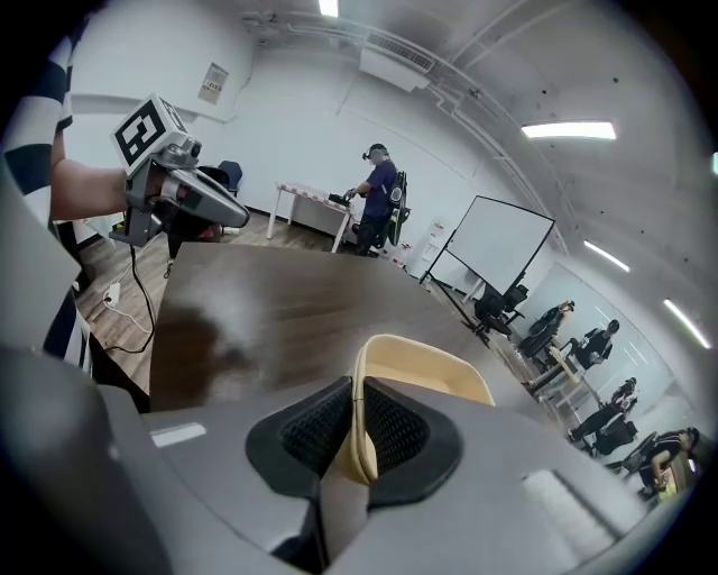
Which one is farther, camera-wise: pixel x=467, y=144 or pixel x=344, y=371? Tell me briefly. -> My answer is pixel x=467, y=144.
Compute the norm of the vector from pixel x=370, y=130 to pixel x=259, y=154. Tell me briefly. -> The distance is about 194 cm.
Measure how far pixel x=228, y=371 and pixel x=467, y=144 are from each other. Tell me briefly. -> My estimate is 425 cm.
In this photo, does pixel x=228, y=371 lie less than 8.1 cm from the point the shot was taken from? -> no
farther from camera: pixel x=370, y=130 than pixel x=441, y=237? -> no
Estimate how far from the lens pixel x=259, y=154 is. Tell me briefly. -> It's 222 cm away.
